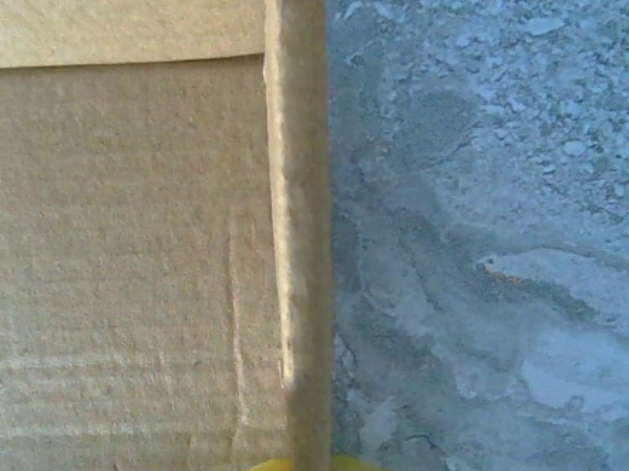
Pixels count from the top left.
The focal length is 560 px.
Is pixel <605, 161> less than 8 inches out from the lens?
yes
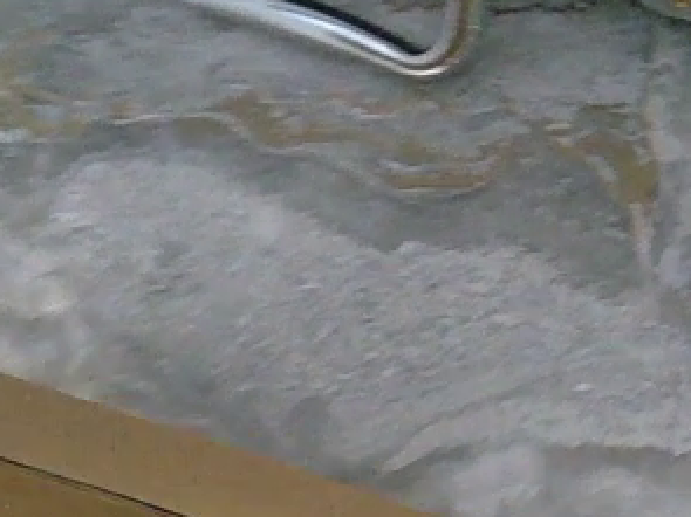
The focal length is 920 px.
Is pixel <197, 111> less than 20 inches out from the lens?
yes
